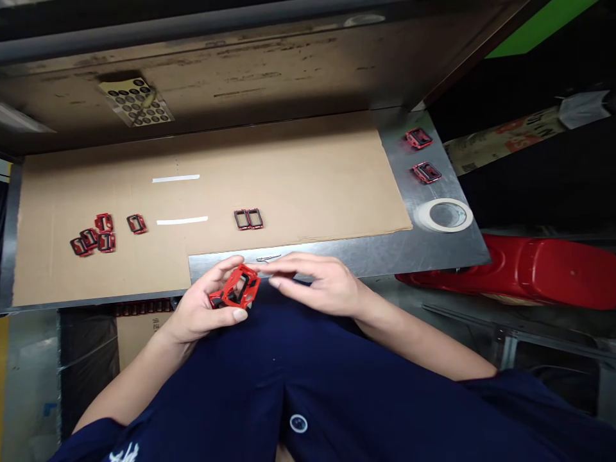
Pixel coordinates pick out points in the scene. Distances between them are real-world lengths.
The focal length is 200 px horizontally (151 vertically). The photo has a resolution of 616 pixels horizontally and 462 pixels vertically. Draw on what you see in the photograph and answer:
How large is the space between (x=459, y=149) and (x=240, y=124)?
1281 mm

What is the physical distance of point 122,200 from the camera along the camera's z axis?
41.7 centimetres

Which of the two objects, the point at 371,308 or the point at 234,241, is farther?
the point at 234,241

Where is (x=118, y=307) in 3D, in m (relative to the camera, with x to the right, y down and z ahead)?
(-0.765, 0.429, 0.659)

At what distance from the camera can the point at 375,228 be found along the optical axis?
0.565 metres

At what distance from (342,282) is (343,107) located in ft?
1.978

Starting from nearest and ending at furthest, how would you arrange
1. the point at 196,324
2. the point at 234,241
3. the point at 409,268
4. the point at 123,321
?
1. the point at 196,324
2. the point at 234,241
3. the point at 409,268
4. the point at 123,321

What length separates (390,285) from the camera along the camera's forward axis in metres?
1.484

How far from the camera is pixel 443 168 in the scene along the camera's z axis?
0.628 meters

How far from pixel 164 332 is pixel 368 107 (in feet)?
2.549

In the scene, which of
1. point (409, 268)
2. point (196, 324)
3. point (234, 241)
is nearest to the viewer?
point (196, 324)

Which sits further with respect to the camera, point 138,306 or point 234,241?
point 138,306

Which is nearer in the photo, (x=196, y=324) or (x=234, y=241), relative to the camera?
(x=196, y=324)

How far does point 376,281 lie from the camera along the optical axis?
148.1 cm

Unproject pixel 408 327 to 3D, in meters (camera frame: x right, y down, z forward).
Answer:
(0.104, 0.144, 0.277)

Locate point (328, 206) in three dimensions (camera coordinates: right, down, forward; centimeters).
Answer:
(4.4, -8.1, 54.3)

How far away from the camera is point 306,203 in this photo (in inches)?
20.81

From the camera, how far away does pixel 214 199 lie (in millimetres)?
477

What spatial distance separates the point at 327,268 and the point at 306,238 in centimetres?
28.6

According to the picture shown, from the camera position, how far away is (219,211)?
477 millimetres

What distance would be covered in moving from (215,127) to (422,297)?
1.596 m

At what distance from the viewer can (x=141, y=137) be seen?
432mm

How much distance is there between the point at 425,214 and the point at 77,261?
0.882 metres
